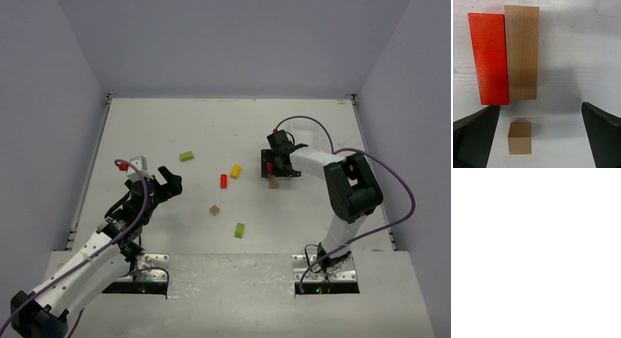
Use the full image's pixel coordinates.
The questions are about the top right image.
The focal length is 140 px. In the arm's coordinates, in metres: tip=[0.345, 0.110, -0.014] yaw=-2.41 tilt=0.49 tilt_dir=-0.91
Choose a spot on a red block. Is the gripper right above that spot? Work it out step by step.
Red block: at (489, 58)
Spot straight below the gripper: (541, 101)
Offset right in the picture ≈ -0.041 m
Offset up in the picture ≈ 0.053 m
Picture right, in the arm's axes = (cos(yaw), sin(yaw)) = (cos(-2.41), sin(-2.41)) = (-0.744, -0.668)
Picture up, in the arm's axes = (-sin(yaw), cos(yaw)) = (0.668, -0.744)
Move = offset right · picture right + offset up · picture up = -0.041 · (-0.744, -0.668) + 0.053 · (0.668, -0.744) = (0.066, -0.012) m
Goal = tip + move = (0.345, 0.110) + (0.066, -0.012) = (0.411, 0.098) m
Length of the move = √(0.066² + (-0.012)²) = 0.067 m
Lined up (within 0.02 m)? 0.067 ≥ 0.02, so no
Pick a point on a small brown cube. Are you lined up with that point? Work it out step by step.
Small brown cube: at (520, 138)
Spot straight below the gripper: (541, 101)
Offset right in the picture ≈ -0.024 m
Offset up in the picture ≈ -0.032 m
Picture right, in the arm's axes = (cos(yaw), sin(yaw)) = (cos(-2.41), sin(-2.41)) = (-0.744, -0.668)
Picture up, in the arm's axes = (-sin(yaw), cos(yaw)) = (0.668, -0.744)
Move = offset right · picture right + offset up · picture up = -0.024 · (-0.744, -0.668) + (-0.032) · (0.668, -0.744) = (-0.004, 0.040) m
Goal = tip + move = (0.345, 0.110) + (-0.004, 0.040) = (0.341, 0.150) m
Length of the move = √((-0.004)² + 0.040²) = 0.040 m
Lined up (within 0.02 m)? 0.040 ≥ 0.02, so no
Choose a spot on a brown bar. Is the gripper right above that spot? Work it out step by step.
Brown bar: at (521, 52)
Spot straight below the gripper: (541, 101)
Offset right in the picture ≈ -0.016 m
Offset up in the picture ≈ 0.056 m
Picture right, in the arm's axes = (cos(yaw), sin(yaw)) = (cos(-2.41), sin(-2.41)) = (-0.744, -0.668)
Picture up, in the arm's axes = (-sin(yaw), cos(yaw)) = (0.668, -0.744)
Move = offset right · picture right + offset up · picture up = -0.016 · (-0.744, -0.668) + 0.056 · (0.668, -0.744) = (0.049, -0.031) m
Goal = tip + move = (0.345, 0.110) + (0.049, -0.031) = (0.394, 0.079) m
Length of the move = √(0.049² + (-0.031)²) = 0.058 m
Lined up (within 0.02 m)? 0.058 ≥ 0.02, so no
